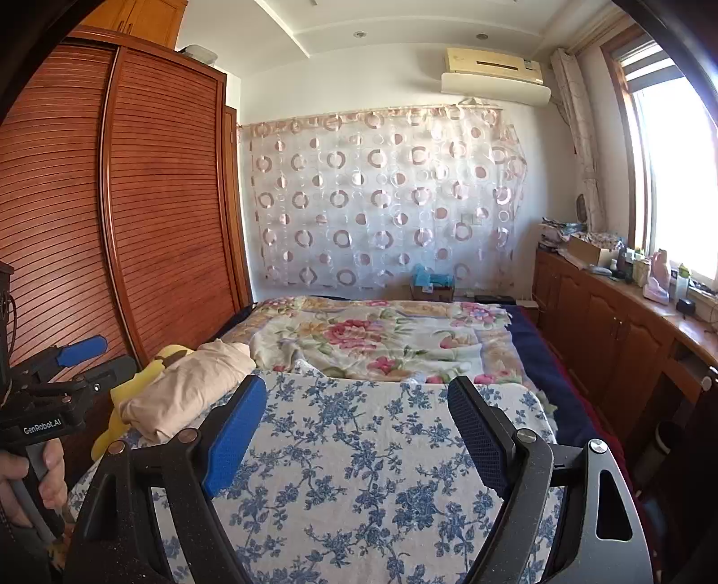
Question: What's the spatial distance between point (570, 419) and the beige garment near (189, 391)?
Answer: 35.3 in

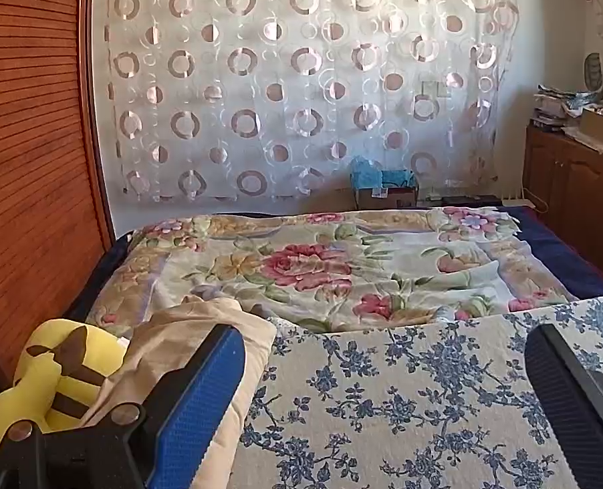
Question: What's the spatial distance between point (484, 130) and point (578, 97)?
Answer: 22.1 in

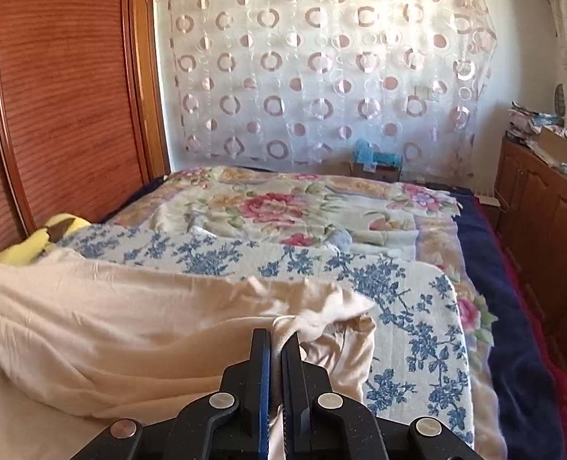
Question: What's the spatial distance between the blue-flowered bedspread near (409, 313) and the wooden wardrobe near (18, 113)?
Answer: 45.1 in

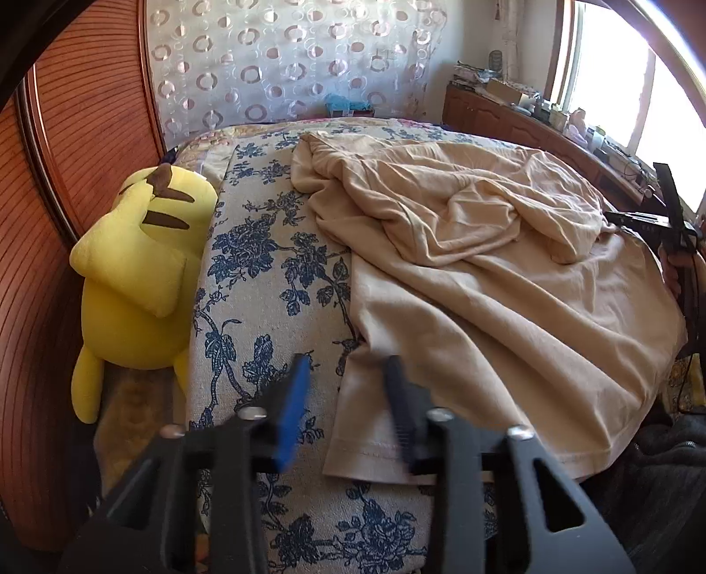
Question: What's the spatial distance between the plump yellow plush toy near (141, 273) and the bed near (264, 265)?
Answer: 8.1 in

